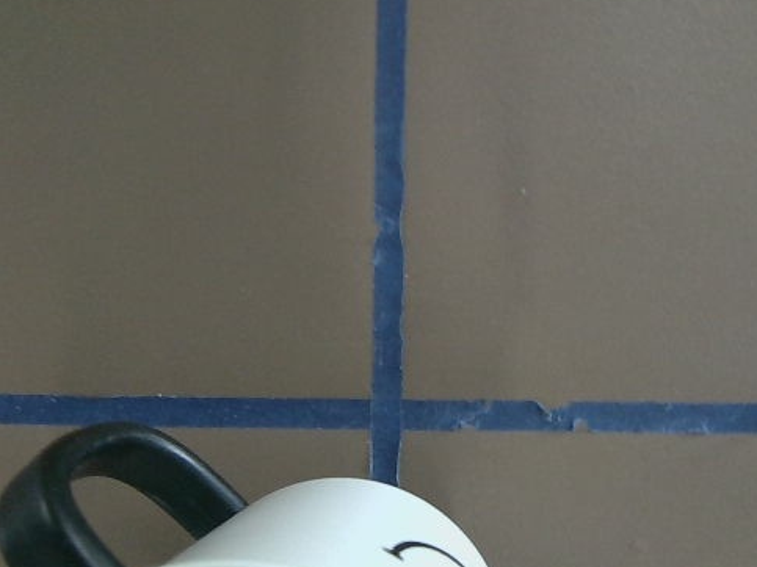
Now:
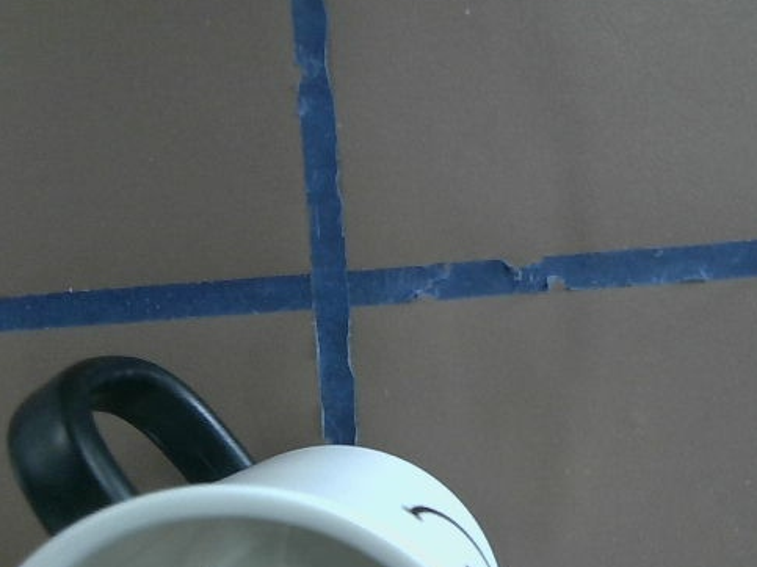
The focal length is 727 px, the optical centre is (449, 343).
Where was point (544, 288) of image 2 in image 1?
[570, 429]
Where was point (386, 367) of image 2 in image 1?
[429, 485]
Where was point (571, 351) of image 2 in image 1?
[589, 485]
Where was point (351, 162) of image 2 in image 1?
[414, 307]
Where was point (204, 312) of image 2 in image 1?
[276, 424]
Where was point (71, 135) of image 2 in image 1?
[173, 262]
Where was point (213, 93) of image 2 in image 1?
[301, 238]
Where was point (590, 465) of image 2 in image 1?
out of view
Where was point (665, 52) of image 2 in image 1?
[685, 239]
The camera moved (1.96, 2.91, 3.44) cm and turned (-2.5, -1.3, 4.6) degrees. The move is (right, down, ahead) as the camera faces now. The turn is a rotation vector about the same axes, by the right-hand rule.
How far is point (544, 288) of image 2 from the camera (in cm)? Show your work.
In image 1: (570, 429)
Lens distortion: small
Without the rotation = (570, 429) rotated by (2.5, 1.3, -4.6) degrees = (592, 387)
Disparity in y = 387 - 288 = 99 px
Pixels from centre = 387 - 343 = 44 px
Depth = (focal length * move down - pixels from centre * move ahead) / disparity = (727 * 2.91 - 44 * 3.44) / 99 = (2115.57 - 151.36) / 99 = 1964.21 / 99 = 19.8 cm
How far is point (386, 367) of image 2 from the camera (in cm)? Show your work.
In image 1: (429, 485)
Lens distortion: small
Without the rotation = (429, 485) rotated by (2.5, 1.3, -4.6) degrees = (456, 453)
Disparity in y = 453 - 367 = 86 px
Pixels from centre = 453 - 343 = 110 px
Depth = (focal length * move down - pixels from centre * move ahead) / disparity = (727 * 2.91 - 110 * 3.44) / 86 = (2115.57 - 378.4) / 86 = 1737.17 / 86 = 20.2 cm
